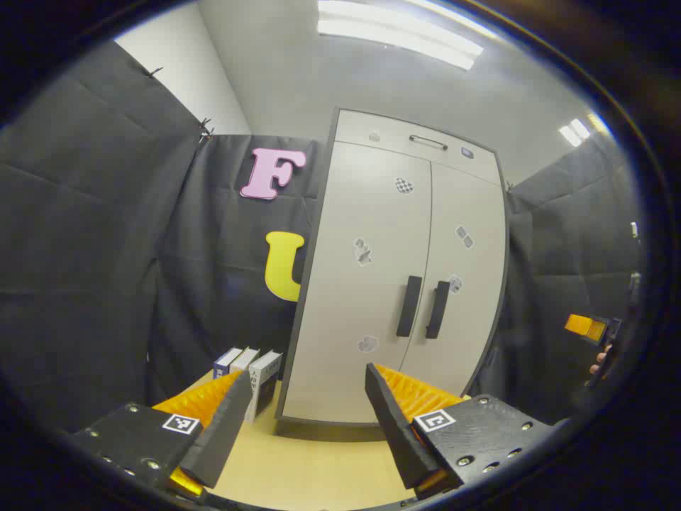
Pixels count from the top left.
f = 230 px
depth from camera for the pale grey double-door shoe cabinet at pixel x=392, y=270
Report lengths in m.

0.508 m

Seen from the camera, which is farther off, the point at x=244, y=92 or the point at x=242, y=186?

the point at x=244, y=92

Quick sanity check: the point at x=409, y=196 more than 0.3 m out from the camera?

yep

